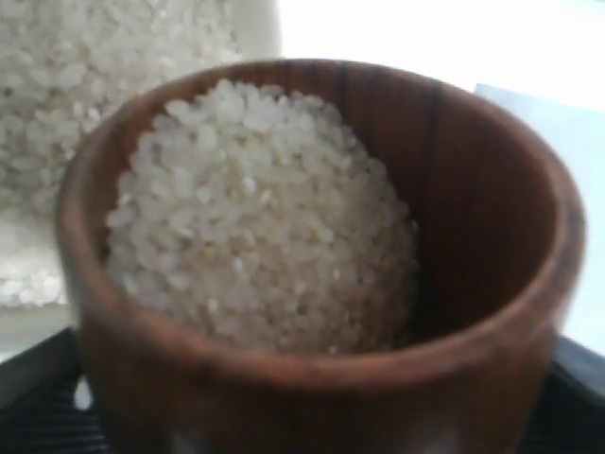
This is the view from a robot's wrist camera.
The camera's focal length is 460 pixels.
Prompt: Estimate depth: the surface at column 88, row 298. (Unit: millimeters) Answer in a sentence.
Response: Seen from the camera, the surface at column 88, row 298 lies at a depth of 57 mm.

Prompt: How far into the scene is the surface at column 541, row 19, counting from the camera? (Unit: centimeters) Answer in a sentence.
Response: The surface at column 541, row 19 sits 38.0 cm from the camera.

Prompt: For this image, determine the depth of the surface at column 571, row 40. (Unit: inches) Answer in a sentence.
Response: The surface at column 571, row 40 sits 14.6 in from the camera.

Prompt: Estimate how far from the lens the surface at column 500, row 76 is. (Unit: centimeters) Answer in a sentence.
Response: Looking through the camera, the surface at column 500, row 76 is about 40.4 cm away.

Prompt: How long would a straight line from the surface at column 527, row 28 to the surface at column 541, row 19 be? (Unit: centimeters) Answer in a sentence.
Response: The real-world distance between the surface at column 527, row 28 and the surface at column 541, row 19 is approximately 1.1 cm.

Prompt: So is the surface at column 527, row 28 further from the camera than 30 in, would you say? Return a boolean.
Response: false

